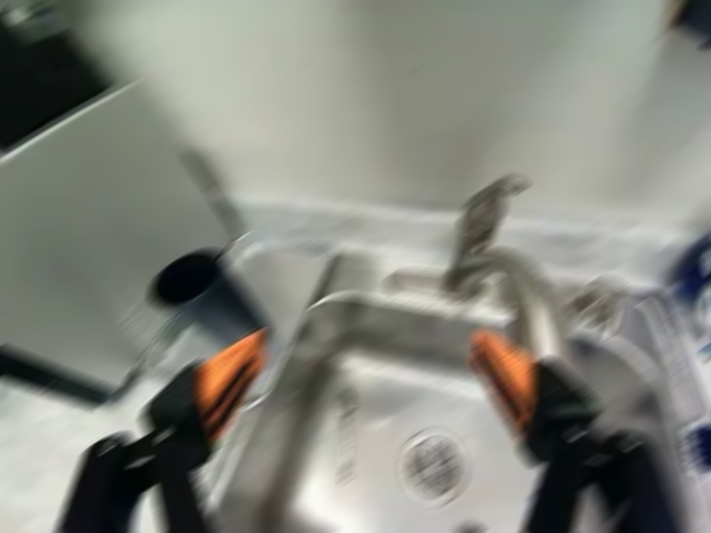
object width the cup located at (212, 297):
3.2 inches.
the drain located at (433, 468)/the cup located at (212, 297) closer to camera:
The cup.
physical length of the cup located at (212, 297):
7.1 inches.
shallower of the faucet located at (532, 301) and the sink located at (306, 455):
The faucet.
